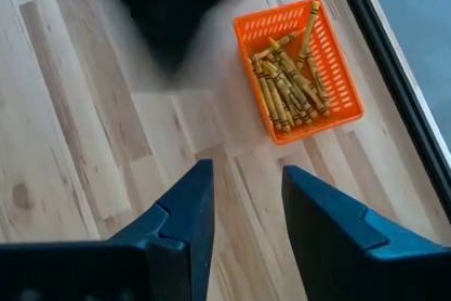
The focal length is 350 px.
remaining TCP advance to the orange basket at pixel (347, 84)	30 cm
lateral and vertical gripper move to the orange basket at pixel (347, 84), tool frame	Right: 14 cm, down: 5 cm
